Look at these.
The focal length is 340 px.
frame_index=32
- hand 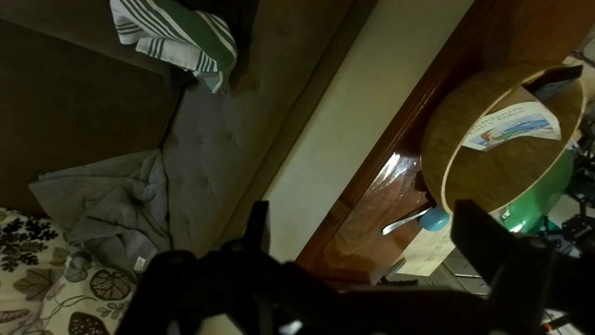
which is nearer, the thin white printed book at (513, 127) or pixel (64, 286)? The thin white printed book at (513, 127).
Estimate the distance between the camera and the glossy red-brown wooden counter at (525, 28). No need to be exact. 57 cm.
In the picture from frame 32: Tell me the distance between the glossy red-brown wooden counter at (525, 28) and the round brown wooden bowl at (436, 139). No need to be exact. 26 cm.
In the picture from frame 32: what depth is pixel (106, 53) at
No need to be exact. 92 cm.
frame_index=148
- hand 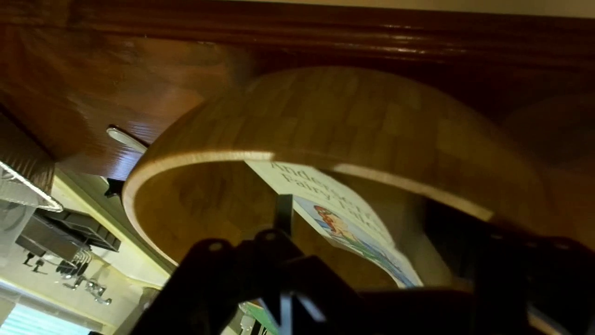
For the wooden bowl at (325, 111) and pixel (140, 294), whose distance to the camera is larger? Pixel (140, 294).
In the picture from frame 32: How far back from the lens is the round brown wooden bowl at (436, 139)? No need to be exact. 52 cm.
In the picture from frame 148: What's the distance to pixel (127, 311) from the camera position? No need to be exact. 226 cm.
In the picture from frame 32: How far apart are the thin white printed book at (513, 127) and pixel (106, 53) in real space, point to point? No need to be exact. 97 cm.
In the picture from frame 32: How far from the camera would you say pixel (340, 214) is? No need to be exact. 69 cm.
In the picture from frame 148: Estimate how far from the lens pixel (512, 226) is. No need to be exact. 11 cm.
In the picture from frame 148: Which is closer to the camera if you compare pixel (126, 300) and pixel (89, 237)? Pixel (89, 237).
